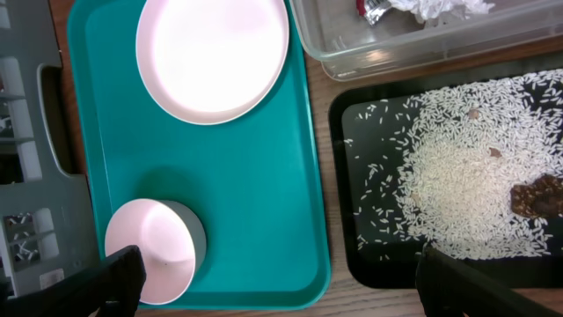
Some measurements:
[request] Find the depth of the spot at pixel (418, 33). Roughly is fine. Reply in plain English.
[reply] The camera is 0.19 metres from the spot at pixel (418, 33).
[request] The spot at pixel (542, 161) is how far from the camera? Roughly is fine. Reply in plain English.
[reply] 0.25 metres, roughly.
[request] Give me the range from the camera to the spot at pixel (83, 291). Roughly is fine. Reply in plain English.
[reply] The camera is 0.07 metres from the spot at pixel (83, 291).
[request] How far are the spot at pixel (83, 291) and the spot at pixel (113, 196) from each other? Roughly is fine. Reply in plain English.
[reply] Roughly 0.36 metres.
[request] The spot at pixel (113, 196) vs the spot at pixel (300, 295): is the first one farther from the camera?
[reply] Yes
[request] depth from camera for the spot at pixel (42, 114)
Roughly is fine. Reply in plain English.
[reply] 0.36 metres.
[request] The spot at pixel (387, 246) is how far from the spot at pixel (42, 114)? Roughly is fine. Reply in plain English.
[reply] roughly 0.45 metres
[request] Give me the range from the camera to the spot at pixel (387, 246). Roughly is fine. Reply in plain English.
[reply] Depth: 0.30 metres.
